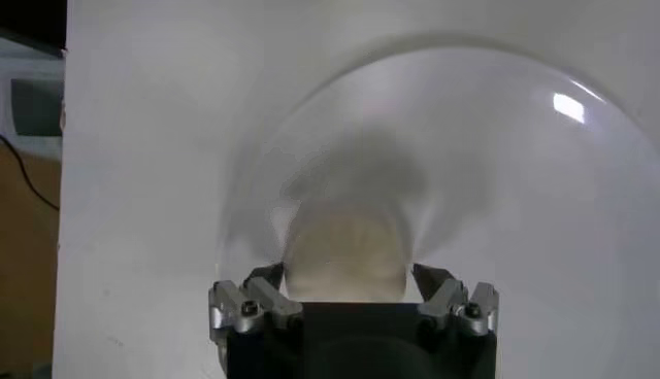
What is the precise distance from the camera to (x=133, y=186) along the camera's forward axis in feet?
0.791

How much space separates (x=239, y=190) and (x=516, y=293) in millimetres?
213

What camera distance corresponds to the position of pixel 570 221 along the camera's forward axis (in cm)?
24.0

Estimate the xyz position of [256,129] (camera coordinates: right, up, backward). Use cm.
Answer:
(-5.6, 4.4, -24.3)

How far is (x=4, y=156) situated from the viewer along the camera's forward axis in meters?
0.794

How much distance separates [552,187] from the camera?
23.8 cm

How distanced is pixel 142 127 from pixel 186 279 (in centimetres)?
11.4

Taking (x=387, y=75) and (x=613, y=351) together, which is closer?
(x=387, y=75)

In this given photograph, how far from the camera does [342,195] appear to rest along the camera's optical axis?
0.237m

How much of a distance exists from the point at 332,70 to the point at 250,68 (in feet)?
0.195

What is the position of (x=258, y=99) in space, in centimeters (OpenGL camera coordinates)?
(-5.4, 6.6, -24.3)

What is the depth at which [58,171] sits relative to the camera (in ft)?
2.672

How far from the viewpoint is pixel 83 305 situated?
24.0cm

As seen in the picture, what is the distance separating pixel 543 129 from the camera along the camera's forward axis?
23.1 centimetres

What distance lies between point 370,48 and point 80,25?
0.209 meters

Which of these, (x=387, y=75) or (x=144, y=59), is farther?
(x=144, y=59)

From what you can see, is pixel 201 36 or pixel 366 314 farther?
pixel 201 36

